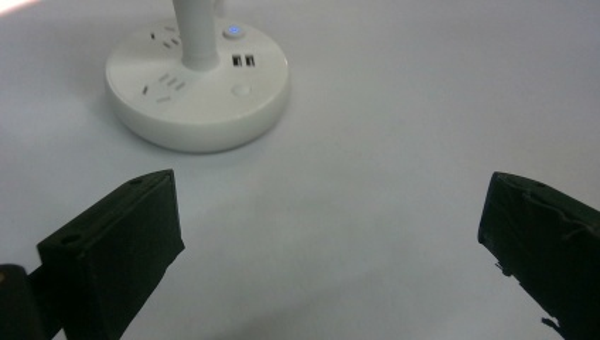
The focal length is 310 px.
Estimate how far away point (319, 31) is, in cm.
29.6
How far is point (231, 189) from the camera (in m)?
0.183
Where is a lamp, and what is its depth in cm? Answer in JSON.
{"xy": [197, 78], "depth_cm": 19.1}
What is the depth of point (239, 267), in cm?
15.7
